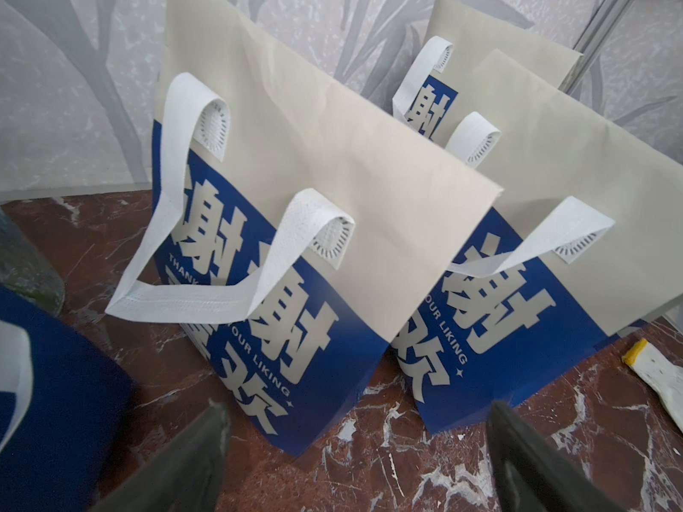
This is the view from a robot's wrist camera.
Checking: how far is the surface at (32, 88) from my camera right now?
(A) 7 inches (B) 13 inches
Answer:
(B)
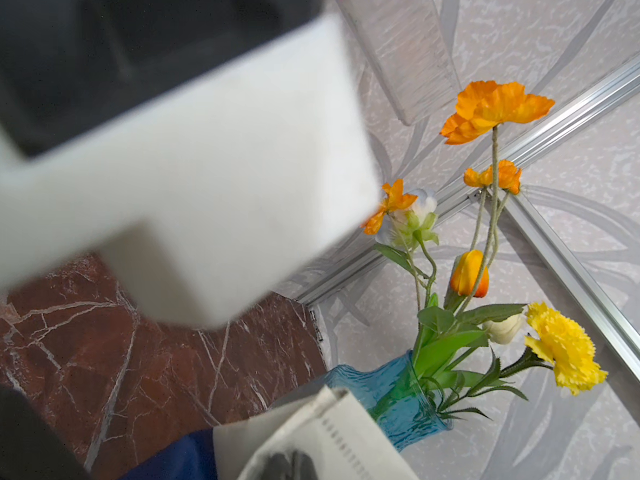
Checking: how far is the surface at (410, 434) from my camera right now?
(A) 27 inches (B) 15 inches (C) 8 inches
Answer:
(B)
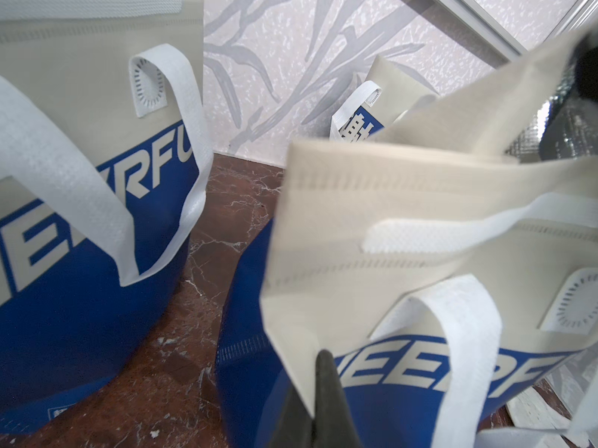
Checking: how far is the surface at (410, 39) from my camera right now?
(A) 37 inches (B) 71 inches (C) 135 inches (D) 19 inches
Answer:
(D)
